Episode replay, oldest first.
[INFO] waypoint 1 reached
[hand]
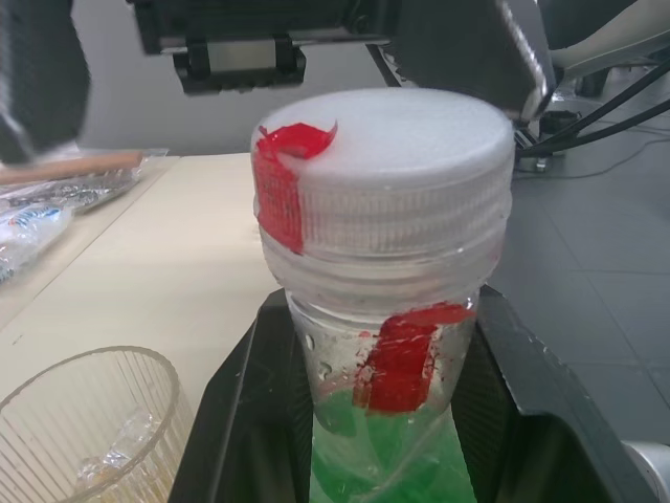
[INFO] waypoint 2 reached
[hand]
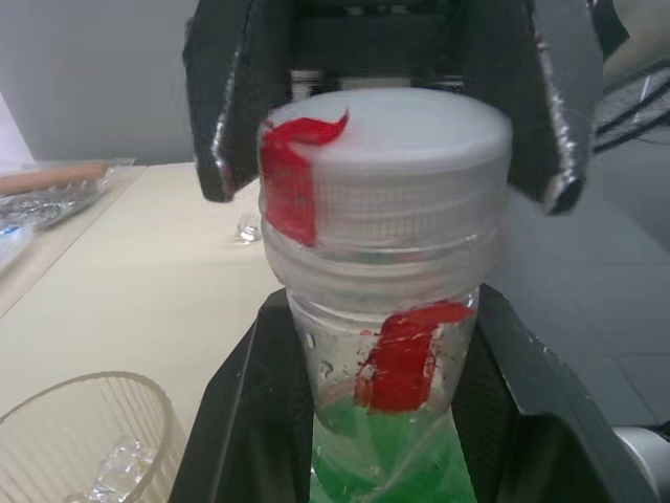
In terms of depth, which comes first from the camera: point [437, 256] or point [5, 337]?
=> point [437, 256]
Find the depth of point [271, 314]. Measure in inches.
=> I'd estimate 2.6 in.
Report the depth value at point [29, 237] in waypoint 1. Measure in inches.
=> It's roughly 14.6 in from the lens.
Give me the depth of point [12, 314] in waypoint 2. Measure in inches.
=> I'd estimate 13.0 in.
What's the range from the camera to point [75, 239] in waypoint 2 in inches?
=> About 17.0 in.
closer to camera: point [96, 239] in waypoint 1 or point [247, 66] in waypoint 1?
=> Point [247, 66] in waypoint 1, I think.
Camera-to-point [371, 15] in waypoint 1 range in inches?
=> 3.8 in or so.
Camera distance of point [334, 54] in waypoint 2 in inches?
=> It's 3.4 in away.
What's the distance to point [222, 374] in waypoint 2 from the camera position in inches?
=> About 2.4 in from the camera.
